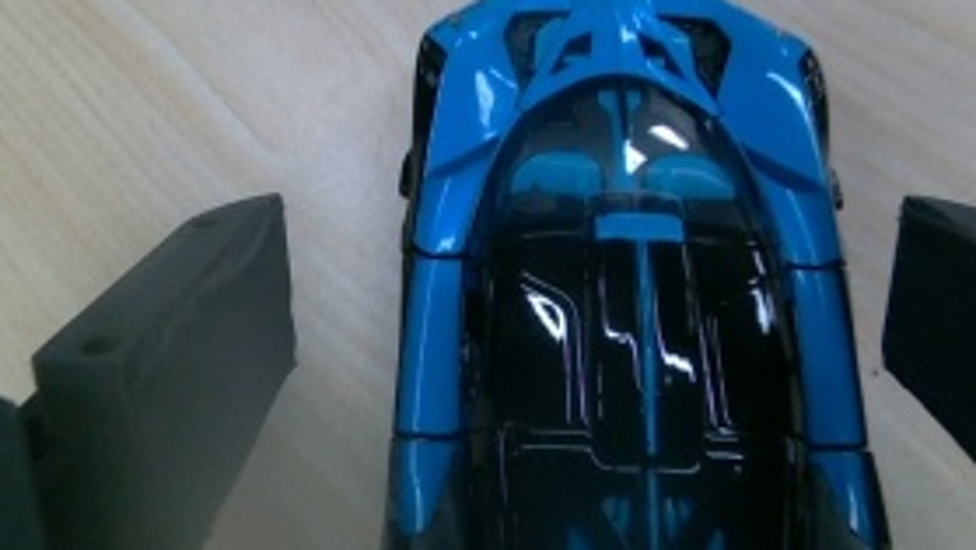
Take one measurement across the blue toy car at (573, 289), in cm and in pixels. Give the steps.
Real size ≈ 5.1 cm
Opposite edges: (404, 289), (844, 289)
Apparent size = 844 − 404 = 440 px
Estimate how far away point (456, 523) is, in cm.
7.9
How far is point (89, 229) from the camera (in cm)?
13.6
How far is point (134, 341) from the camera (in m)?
0.06
